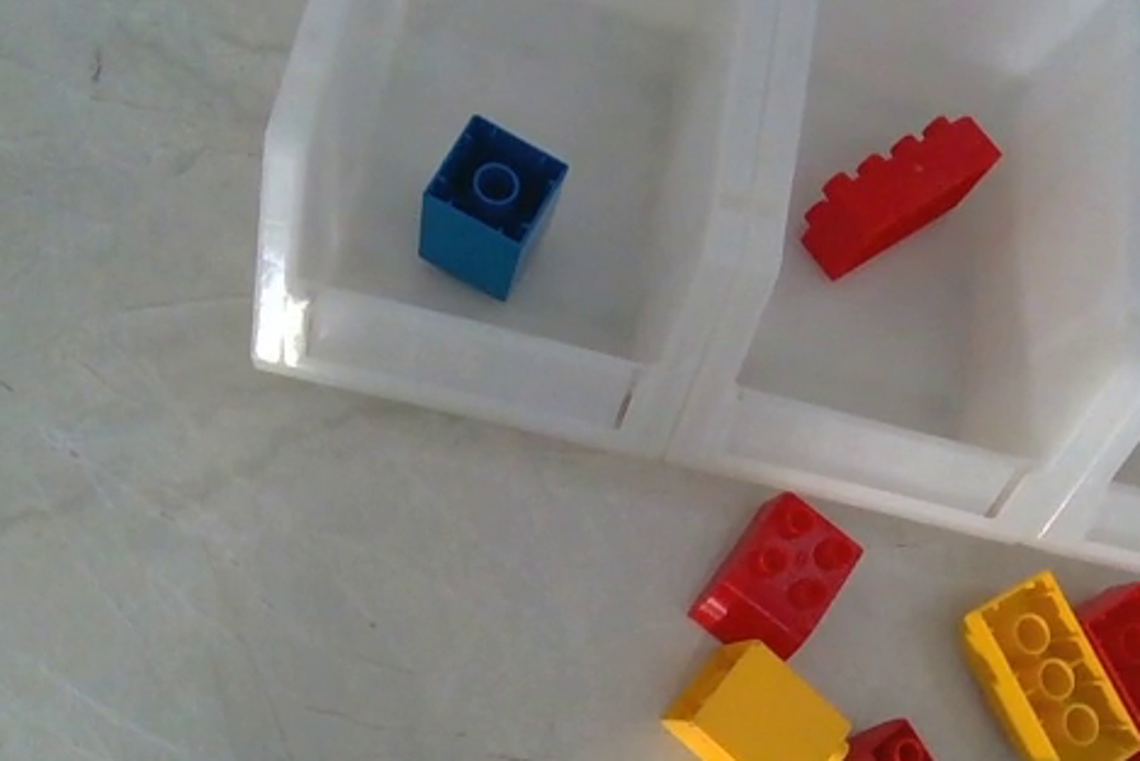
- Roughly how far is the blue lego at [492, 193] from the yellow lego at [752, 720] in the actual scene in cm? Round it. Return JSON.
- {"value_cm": 17}
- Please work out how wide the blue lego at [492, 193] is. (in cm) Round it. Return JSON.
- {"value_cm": 3}
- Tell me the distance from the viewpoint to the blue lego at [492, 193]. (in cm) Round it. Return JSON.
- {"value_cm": 29}
